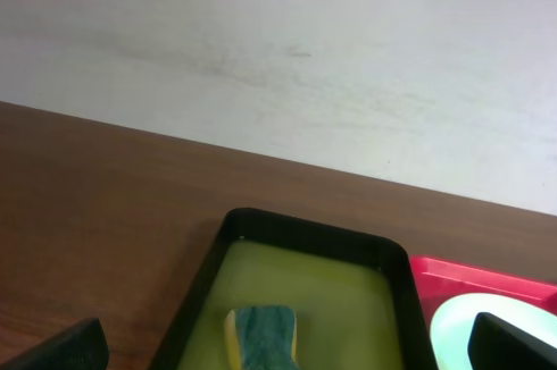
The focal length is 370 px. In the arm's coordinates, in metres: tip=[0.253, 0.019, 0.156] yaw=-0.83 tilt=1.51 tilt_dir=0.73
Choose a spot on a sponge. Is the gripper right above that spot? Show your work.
Sponge: pixel (260, 327)
Spot straight below the gripper: below the image
Error right in the image ~ 0.005 m
Error up in the image ~ 0.133 m
Image right, in the arm's axes = (cos(yaw), sin(yaw)) = (cos(-0.83), sin(-0.83)) = (0.675, -0.738)
Image up, in the arm's axes = (-sin(yaw), cos(yaw)) = (0.738, 0.675)
Move = error right * image right + error up * image up = 0.005 * (0.675, -0.738) + 0.133 * (0.738, 0.675) = (0.102, 0.086) m
Target = tip + move = (0.253, 0.019) + (0.102, 0.086) = (0.355, 0.105) m
Length of the move = sqrt(0.102**2 + 0.086**2) = 0.133 m
Lined up (within 0.02 m)? 0.133 >= 0.02, so no
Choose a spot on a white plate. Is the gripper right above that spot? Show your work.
White plate: pixel (455, 316)
Spot straight below the gripper: below the image
Error right in the image ~ 0.186 m
Error up in the image ~ 0.182 m
Image right, in the arm's axes = (cos(yaw), sin(yaw)) = (cos(-0.83), sin(-0.83)) = (0.675, -0.738)
Image up, in the arm's axes = (-sin(yaw), cos(yaw)) = (0.738, 0.675)
Move = error right * image right + error up * image up = 0.186 * (0.675, -0.738) + 0.182 * (0.738, 0.675) = (0.260, -0.014) m
Target = tip + move = (0.253, 0.019) + (0.260, -0.014) = (0.513, 0.005) m
Length of the move = sqrt(0.260**2 + (-0.014)**2) = 0.260 m
Lined up (within 0.02 m)? 0.260 >= 0.02, so no
